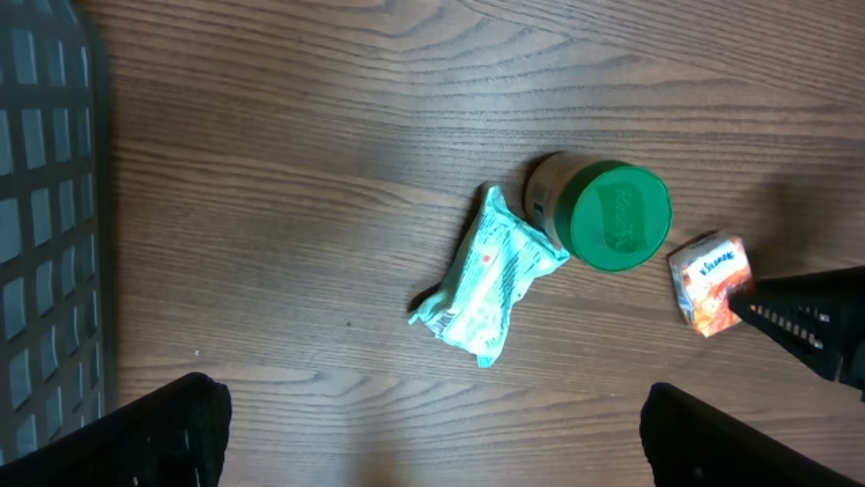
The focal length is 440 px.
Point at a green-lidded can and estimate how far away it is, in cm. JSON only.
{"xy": [599, 204], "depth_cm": 25.4}
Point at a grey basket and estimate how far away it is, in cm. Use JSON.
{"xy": [58, 384], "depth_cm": 23.3}
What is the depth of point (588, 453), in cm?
41.9
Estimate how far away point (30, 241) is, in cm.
19.7
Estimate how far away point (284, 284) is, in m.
0.331
